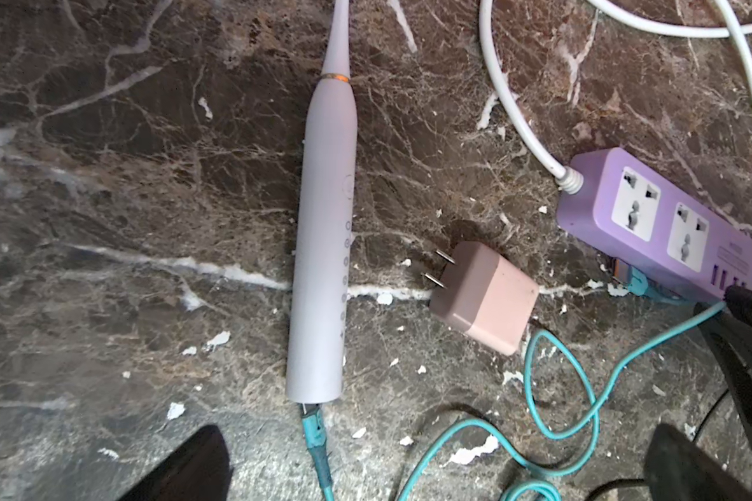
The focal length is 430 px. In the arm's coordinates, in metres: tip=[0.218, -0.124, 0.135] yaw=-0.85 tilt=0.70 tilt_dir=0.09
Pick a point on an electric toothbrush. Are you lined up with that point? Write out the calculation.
Electric toothbrush: pixel (327, 171)
Spot straight below the gripper: (330, 347)
Gap right in the image ≈ -0.002 m
Gap up in the image ≈ 0.072 m
Image right, in the arm's axes = (cos(yaw), sin(yaw)) = (cos(-0.85), sin(-0.85)) = (0.660, -0.751)
Image up, in the arm's axes = (-sin(yaw), cos(yaw)) = (0.751, 0.660)
Move = gap right · image right + gap up · image up = -0.002 · (0.660, -0.751) + 0.072 · (0.751, 0.660) = (0.053, 0.049) m
Target = tip + move = (0.218, -0.124) + (0.053, 0.049) = (0.271, -0.075) m
Length of the move = √(0.053² + 0.049²) = 0.072 m
Lined up (within 0.02 m)? 0.072 ≥ 0.02, so no
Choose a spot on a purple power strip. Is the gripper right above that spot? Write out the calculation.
Purple power strip: pixel (629, 211)
Spot straight below the gripper: (330, 347)
Gap right in the image ≈ 0.173 m
Gap up in the image ≈ 0.059 m
Image right, in the arm's axes = (cos(yaw), sin(yaw)) = (cos(-0.85), sin(-0.85)) = (0.660, -0.751)
Image up, in the arm's axes = (-sin(yaw), cos(yaw)) = (0.751, 0.660)
Move = gap right · image right + gap up · image up = 0.173 · (0.660, -0.751) + 0.059 · (0.751, 0.660) = (0.158, -0.091) m
Target = tip + move = (0.218, -0.124) + (0.158, -0.091) = (0.376, -0.215) m
Length of the move = √(0.158² + (-0.091)²) = 0.182 m
Lined up (within 0.02 m)? 0.182 ≥ 0.02, so no
